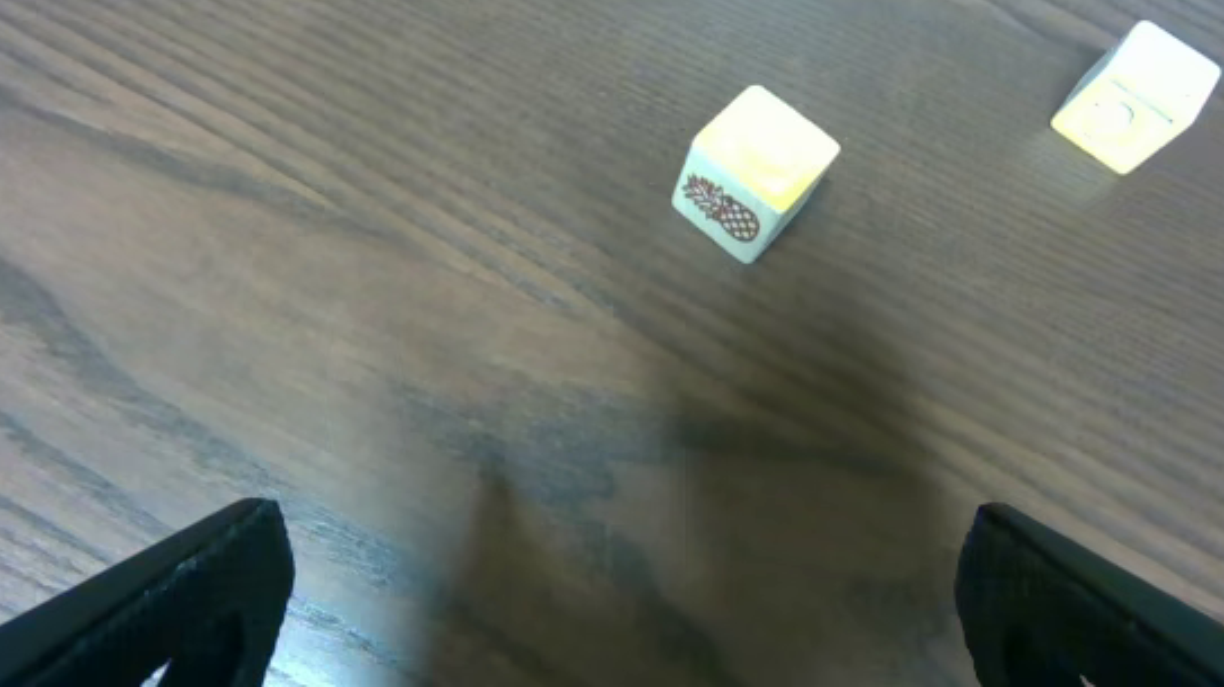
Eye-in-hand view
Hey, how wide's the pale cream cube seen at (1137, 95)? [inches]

Looks like 1.2 inches.

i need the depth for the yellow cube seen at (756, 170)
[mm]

Looks like 182 millimeters.

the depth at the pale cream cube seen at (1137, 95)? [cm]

21.9 centimeters or so.

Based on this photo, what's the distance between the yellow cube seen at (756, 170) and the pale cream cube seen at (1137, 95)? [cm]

Just about 13.2 centimeters.

